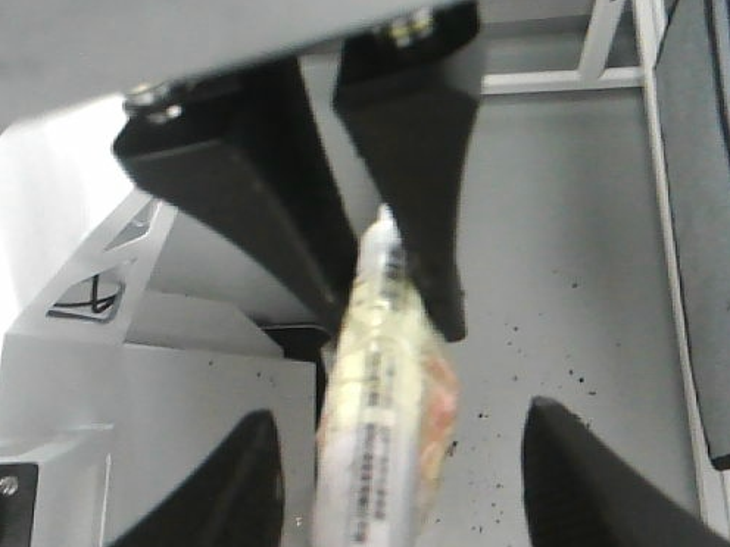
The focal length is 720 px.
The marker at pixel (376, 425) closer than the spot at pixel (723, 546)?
no
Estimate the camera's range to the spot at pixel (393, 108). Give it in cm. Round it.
10
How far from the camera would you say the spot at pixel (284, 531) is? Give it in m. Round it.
0.82
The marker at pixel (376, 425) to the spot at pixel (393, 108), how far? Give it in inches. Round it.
2
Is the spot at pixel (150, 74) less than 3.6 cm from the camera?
no
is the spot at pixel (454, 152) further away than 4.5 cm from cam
yes
